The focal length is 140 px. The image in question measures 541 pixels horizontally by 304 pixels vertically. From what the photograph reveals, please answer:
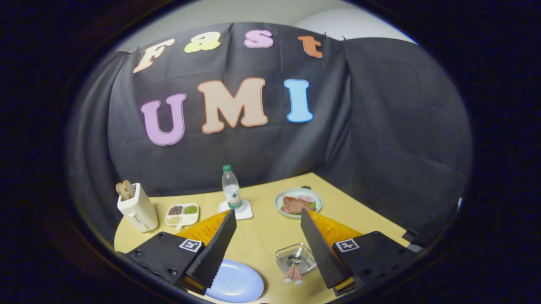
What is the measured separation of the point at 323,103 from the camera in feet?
2.521

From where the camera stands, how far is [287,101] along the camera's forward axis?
0.725m

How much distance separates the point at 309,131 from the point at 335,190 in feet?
1.374

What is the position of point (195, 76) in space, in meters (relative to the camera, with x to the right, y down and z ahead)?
(-0.411, -0.493, 0.521)

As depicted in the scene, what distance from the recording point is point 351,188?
3.064 ft

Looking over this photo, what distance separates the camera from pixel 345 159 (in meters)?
0.904

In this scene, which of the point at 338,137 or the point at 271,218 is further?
the point at 338,137

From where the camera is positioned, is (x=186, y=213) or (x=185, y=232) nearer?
(x=185, y=232)

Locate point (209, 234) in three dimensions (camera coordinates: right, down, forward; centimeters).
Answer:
(-4.9, 6.8, 8.3)

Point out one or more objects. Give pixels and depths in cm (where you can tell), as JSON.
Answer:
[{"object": "light blue plate", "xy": [235, 282]}, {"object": "white coaster", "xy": [244, 210], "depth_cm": 51.4}, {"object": "wire cutlery holder", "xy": [295, 256]}, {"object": "yellow table", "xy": [262, 236], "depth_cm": 38.5}, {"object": "water bottle", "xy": [231, 191]}]

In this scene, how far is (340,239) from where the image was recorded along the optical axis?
0.075 metres

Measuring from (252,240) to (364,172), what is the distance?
2.793 feet

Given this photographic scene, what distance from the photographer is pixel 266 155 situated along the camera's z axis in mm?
783

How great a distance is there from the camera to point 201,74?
53.0 centimetres

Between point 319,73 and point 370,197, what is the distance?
3.404 ft

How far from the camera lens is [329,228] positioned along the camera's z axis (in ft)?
0.308

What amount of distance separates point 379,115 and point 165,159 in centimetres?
130.1

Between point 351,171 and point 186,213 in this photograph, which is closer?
point 186,213
